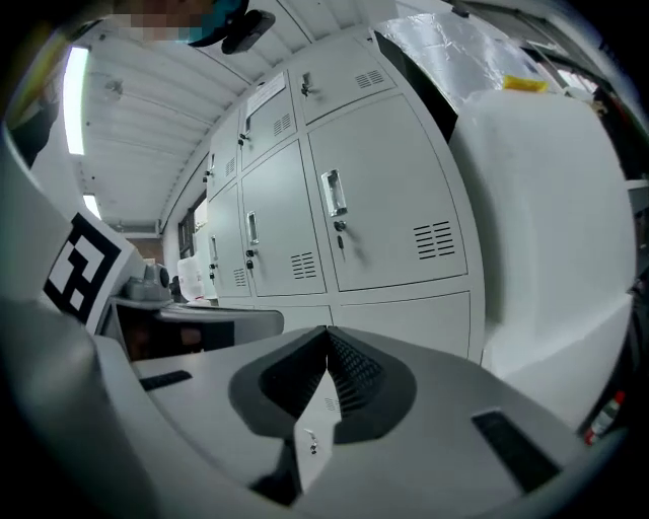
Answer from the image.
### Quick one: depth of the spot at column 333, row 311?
Roughly 37.0 cm.

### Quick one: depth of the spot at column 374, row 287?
Roughly 32.3 cm.

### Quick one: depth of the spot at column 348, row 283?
Roughly 34.8 cm.

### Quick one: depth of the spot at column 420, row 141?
Roughly 24.4 cm.

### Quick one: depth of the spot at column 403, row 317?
Roughly 29.8 cm.

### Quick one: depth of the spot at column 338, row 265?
Roughly 35.6 cm.

